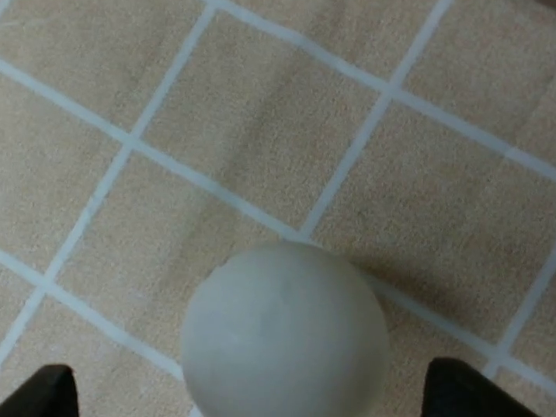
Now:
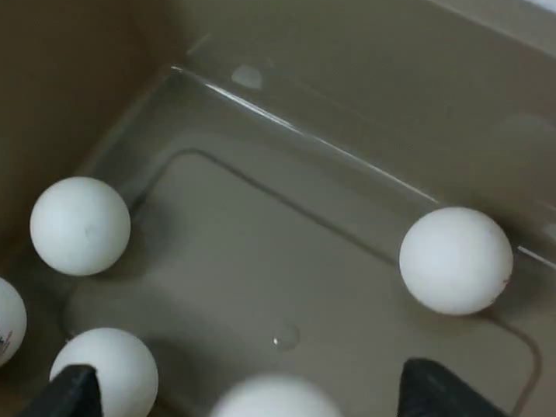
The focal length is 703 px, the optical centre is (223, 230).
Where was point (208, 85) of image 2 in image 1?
out of view
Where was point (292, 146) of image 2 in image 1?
out of view
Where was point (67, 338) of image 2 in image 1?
out of view
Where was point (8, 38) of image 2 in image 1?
out of view
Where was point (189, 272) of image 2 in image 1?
out of view
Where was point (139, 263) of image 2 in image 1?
out of view
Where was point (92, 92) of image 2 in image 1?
out of view
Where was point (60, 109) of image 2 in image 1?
out of view
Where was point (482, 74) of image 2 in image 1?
out of view
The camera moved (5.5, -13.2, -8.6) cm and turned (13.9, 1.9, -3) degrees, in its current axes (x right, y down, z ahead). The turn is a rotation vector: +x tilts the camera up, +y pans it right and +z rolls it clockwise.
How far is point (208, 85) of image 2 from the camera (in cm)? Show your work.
In image 1: out of view, so can't triangulate
Estimated depth ≈ 32.9 cm
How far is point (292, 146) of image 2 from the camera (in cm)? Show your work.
In image 1: out of view, so can't triangulate
Estimated depth ≈ 31.3 cm
